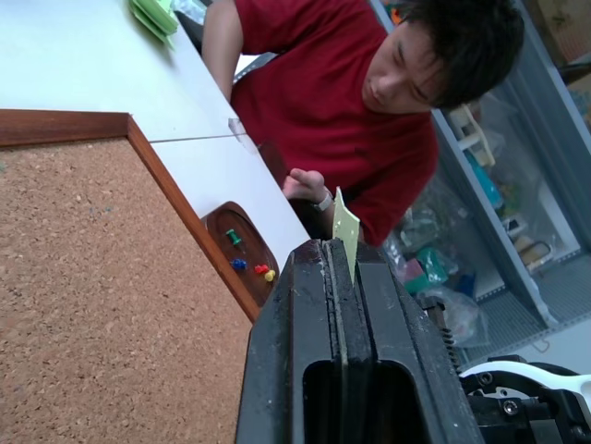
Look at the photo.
### If I'm looking through this camera, how far away is the spot at column 377, row 322?
Approximately 63 millimeters.

### Is the spot at column 351, row 18 at a shallower depth than the spot at column 333, row 305?
No.

### Who's closer to the camera, the spot at column 345, row 227 or the spot at column 326, row 399?
The spot at column 326, row 399 sits closer.

### distance from camera to the spot at column 306, row 301?
Around 67 millimeters.

### Camera distance of the spot at column 287, row 333?
62 millimeters, roughly.

